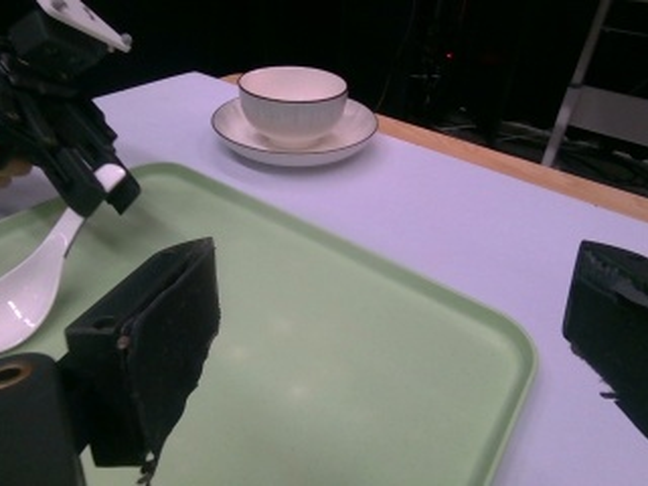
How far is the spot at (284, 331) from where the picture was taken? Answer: 28.1 cm
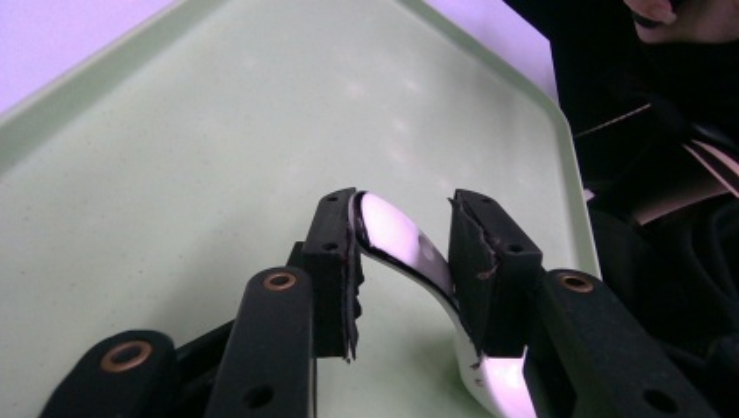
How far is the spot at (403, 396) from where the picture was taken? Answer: 13.7 cm
